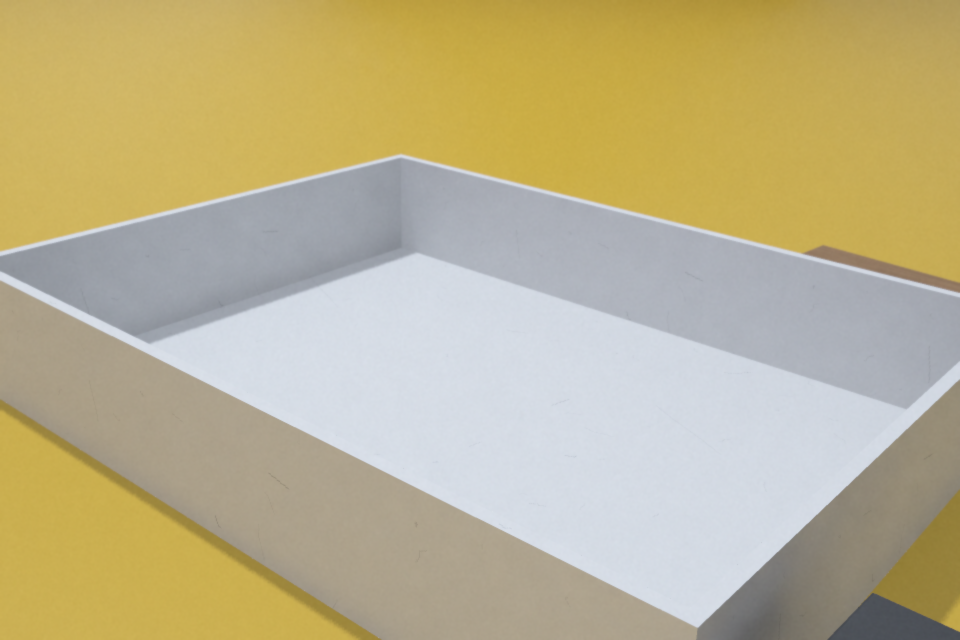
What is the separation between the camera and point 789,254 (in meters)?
0.386

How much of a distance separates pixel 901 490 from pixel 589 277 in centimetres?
19.2

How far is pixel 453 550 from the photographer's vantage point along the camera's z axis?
23.3cm

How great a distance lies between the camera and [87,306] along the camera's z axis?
0.396 metres

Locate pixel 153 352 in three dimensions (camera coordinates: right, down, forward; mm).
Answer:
(-90, 9, 296)

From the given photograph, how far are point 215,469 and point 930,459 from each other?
194 millimetres

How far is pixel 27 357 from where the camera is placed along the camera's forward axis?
1.138 ft

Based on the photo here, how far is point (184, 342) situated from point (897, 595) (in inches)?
10.42

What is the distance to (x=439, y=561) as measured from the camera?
0.237 metres

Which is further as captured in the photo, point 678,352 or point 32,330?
point 678,352

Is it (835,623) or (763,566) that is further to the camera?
(835,623)

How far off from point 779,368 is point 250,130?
0.468 metres

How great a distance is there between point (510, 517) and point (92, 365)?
13.1 cm

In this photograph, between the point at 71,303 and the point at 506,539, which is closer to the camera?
the point at 506,539

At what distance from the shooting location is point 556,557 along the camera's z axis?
0.212m

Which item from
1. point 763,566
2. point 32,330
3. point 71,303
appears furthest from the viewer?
point 71,303

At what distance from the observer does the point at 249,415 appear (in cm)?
27.1

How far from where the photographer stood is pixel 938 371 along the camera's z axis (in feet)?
1.189

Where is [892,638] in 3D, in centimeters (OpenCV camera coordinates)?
(7.9, 6.1, 20.5)

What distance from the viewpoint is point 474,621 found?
0.235 metres

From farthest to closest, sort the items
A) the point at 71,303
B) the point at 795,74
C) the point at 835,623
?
the point at 795,74, the point at 71,303, the point at 835,623

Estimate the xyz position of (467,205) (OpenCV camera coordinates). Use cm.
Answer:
(-0.6, -5.1, 48.2)

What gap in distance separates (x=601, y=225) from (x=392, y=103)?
449 mm
